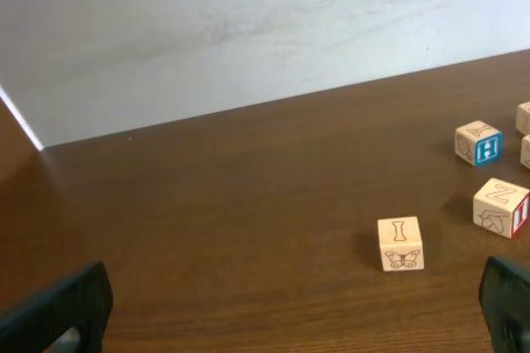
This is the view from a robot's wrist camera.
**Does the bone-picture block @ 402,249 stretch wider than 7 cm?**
nope

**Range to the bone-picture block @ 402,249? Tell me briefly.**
27 cm or so.

